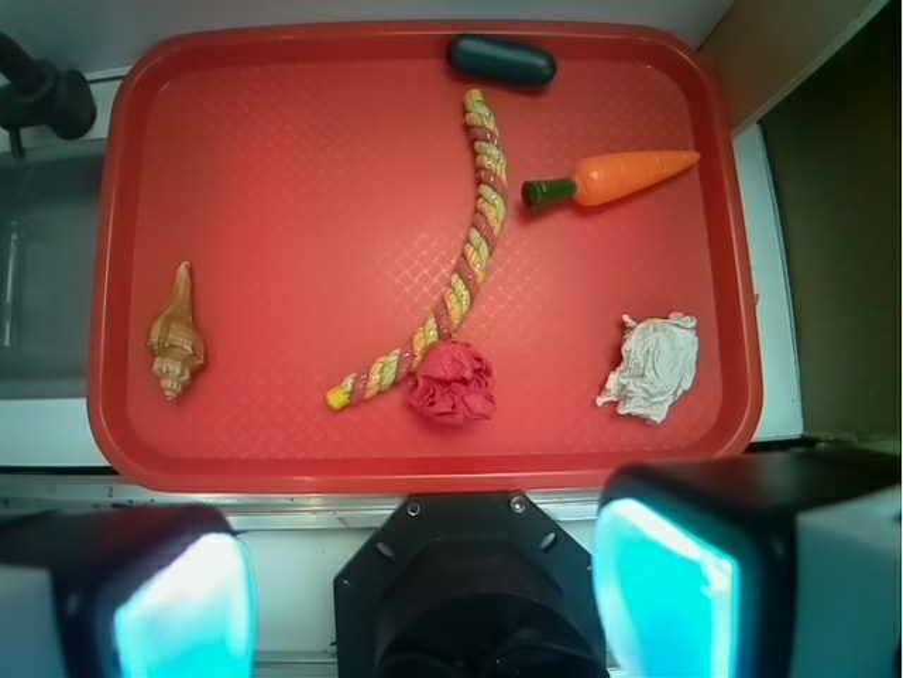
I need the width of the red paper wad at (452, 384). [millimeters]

46

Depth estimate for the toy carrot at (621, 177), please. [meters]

0.283

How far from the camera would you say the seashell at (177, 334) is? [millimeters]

273

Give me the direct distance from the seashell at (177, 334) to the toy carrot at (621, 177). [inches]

11.3

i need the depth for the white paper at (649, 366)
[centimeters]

26.7

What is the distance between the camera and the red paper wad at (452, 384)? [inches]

10.1

